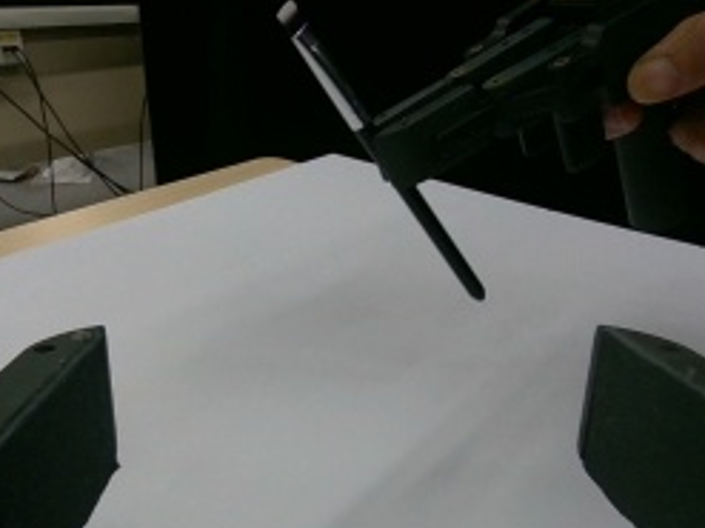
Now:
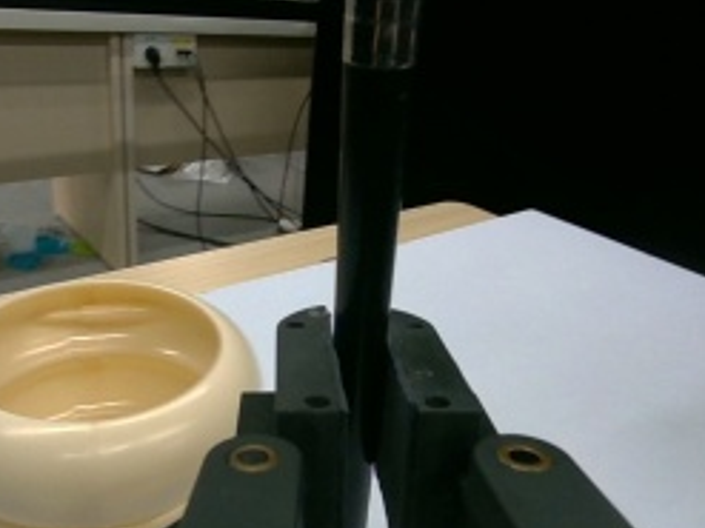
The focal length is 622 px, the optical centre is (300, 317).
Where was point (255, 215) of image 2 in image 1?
hidden
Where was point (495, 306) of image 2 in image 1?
[279, 238]
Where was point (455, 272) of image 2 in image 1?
[247, 215]
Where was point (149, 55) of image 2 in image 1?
out of view
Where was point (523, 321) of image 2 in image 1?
[304, 247]
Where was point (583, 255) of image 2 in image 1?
[371, 188]
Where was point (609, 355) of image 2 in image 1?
[376, 265]
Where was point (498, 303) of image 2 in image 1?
[283, 236]
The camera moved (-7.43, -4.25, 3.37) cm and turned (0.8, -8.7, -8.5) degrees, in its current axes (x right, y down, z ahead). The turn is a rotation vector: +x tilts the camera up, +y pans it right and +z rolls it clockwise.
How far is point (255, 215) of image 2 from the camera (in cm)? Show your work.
In image 1: hidden, so can't triangulate
Estimated depth ≈ 214.2 cm
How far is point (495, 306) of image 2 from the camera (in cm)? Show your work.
In image 1: (279, 238)
Lens distortion: small
Corrected for the turn = (279, 238) rotated by (-0.8, 8.7, 8.5) degrees = (385, 251)
Shift in x = 385 − 495 = -110 px
Pixels from centre = 385 − 300 = 85 px
Depth = (focal length × move right − pixels from centre × move ahead) / shift = (622 × (-7.43) − 85 × 3.37) / (-110) = (-4621.46 − 286.45) / (-110) = -4907.91 / (-110) = 44.6 cm
